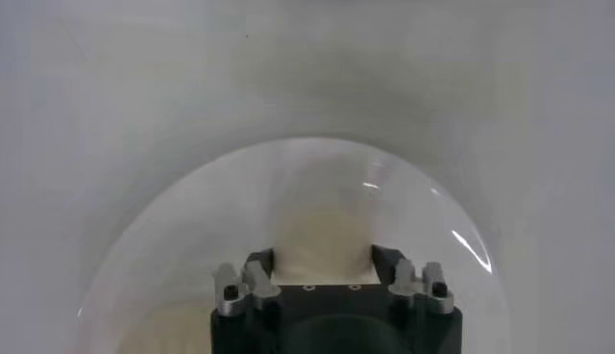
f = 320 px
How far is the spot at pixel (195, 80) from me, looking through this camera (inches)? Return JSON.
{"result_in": 8.9}

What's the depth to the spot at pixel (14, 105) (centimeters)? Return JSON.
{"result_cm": 20.2}

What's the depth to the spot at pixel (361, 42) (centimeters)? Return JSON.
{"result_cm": 25.1}

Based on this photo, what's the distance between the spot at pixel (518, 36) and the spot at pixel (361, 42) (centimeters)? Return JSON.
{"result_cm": 15.0}

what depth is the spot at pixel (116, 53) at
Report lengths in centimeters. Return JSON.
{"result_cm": 21.5}

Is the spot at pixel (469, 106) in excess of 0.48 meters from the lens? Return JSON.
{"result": false}

